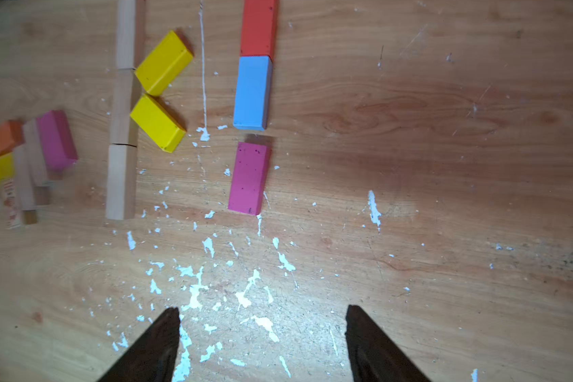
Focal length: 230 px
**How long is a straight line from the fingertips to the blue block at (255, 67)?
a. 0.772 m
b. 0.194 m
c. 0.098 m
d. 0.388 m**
b. 0.194 m

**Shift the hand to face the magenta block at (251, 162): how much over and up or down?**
left by 0.013 m; up by 0.014 m

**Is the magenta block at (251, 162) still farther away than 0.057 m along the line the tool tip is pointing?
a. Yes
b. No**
a. Yes

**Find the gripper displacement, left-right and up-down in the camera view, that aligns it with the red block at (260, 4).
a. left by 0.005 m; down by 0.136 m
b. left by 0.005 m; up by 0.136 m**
b. left by 0.005 m; up by 0.136 m

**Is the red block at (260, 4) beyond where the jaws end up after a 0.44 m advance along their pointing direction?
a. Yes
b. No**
b. No

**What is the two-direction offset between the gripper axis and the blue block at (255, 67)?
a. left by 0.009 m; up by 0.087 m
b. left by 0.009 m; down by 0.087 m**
a. left by 0.009 m; up by 0.087 m

